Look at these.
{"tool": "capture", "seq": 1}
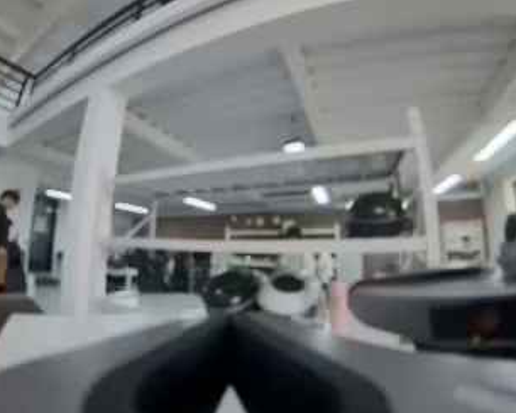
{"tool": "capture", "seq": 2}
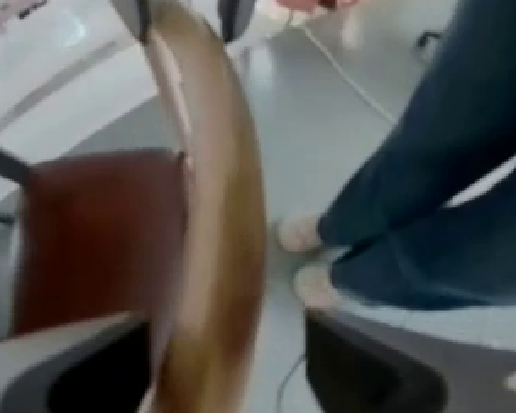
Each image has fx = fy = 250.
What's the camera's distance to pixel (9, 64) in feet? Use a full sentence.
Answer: The estimated depth of pixel (9, 64) from the camera is 2.0 feet.
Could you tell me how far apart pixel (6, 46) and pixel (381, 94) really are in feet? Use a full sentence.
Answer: Pixel (6, 46) and pixel (381, 94) sit about 5.4 feet from each other.
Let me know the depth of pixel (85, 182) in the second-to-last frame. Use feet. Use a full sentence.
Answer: The estimated depth of pixel (85, 182) in the second-to-last frame from the camera is 5.0 feet.
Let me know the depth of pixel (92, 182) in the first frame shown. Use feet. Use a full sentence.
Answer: Pixel (92, 182) in the first frame shown lies at roughly 5.1 feet from the camera.
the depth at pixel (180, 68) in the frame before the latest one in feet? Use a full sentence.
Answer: Measured from the camera, pixel (180, 68) in the frame before the latest one is 5.1 feet away.
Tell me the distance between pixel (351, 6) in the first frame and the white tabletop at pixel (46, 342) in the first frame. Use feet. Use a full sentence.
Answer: The straight-line distance between pixel (351, 6) in the first frame and the white tabletop at pixel (46, 342) in the first frame is 6.7 feet.
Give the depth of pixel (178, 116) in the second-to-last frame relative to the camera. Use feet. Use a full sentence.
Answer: The range from the camera to pixel (178, 116) in the second-to-last frame is 8.8 feet.
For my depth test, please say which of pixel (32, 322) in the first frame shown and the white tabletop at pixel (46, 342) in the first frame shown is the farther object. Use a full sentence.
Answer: When pixel (32, 322) in the first frame shown and the white tabletop at pixel (46, 342) in the first frame shown are compared by camera distance, the farther is pixel (32, 322) in the first frame shown.
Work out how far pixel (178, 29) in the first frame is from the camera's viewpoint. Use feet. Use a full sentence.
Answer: From where the picture was taken, pixel (178, 29) in the first frame is about 4.8 feet away.
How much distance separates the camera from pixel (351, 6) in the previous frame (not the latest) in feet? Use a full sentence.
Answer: The camera is separated from pixel (351, 6) in the previous frame (not the latest) by 3.6 feet.
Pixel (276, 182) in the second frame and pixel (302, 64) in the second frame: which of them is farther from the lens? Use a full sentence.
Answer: Of pixel (276, 182) in the second frame and pixel (302, 64) in the second frame, the one sitting further away is pixel (302, 64) in the second frame.
